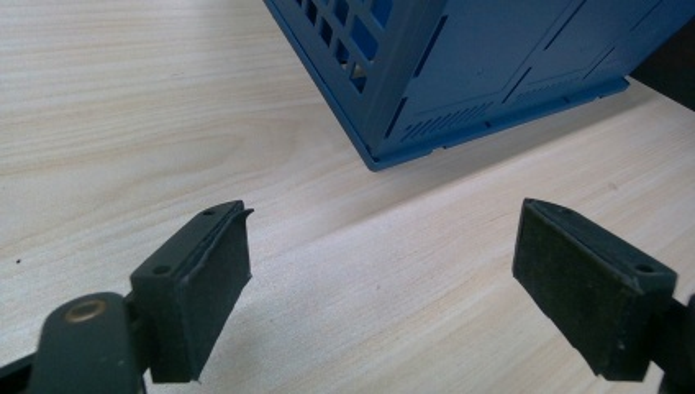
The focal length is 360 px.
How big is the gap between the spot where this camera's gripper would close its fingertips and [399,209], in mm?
62

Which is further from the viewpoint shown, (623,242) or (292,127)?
(292,127)

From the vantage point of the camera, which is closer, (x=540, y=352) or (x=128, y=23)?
(x=540, y=352)

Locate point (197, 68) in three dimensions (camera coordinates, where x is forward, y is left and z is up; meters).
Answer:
(0.190, 0.081, 0.069)

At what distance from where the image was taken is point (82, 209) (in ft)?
0.455

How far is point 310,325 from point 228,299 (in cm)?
5.9

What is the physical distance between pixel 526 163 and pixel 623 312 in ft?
0.552

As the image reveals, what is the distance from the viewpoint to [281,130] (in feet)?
0.596

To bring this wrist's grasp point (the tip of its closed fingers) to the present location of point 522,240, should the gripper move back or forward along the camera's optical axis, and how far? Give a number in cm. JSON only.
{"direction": "back", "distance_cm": 2.0}

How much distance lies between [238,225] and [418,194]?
0.111 meters

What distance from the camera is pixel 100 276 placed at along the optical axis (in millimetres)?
128

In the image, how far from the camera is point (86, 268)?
12.8cm

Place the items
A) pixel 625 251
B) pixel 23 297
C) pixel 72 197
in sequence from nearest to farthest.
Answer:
pixel 625 251
pixel 23 297
pixel 72 197

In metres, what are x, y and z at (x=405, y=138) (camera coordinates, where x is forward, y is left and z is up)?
(0.178, -0.029, 0.029)

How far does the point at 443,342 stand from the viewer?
145mm

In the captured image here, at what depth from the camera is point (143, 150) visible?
0.158 metres

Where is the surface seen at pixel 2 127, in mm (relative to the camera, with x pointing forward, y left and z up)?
(148, 145, 29)

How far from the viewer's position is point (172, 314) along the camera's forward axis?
0.063 m

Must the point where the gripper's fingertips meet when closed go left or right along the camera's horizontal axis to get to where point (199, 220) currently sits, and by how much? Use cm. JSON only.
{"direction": "left", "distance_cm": 4.5}

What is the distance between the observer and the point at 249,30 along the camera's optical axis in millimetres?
216

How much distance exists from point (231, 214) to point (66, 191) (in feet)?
0.321

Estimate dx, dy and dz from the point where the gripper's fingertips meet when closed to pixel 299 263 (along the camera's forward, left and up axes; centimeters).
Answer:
(3.4, 3.0, -2.0)

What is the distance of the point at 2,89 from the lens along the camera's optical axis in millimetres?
157

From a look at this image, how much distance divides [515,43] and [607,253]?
116 mm

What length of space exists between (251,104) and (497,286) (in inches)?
5.96

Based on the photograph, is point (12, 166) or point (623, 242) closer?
point (623, 242)

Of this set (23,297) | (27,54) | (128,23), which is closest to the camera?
(23,297)
